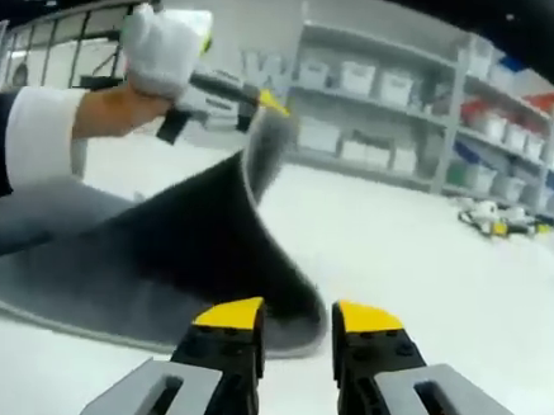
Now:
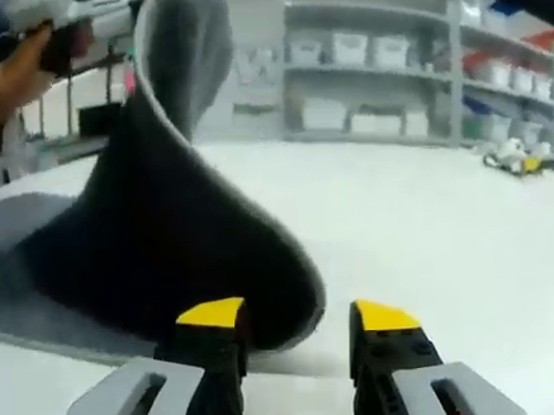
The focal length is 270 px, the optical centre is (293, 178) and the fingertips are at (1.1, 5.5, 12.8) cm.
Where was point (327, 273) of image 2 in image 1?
[322, 292]
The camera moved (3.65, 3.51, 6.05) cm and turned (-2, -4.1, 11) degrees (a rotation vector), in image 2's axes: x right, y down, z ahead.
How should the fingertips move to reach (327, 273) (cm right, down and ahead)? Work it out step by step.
Match in image 1: (322, 292)
Lens distortion: too large to triangulate
Estimated depth ≈ 20.4 cm
Right of the camera ≈ 2.8 cm
Down from the camera ≈ 7.5 cm
Offset = (right, down, depth) - fingertips = (2.8, 7.5, 20.4) - (1.1, 5.5, 12.8) = (1.7, 2.0, 7.6) cm
Would closing now pinch that exact spot? no
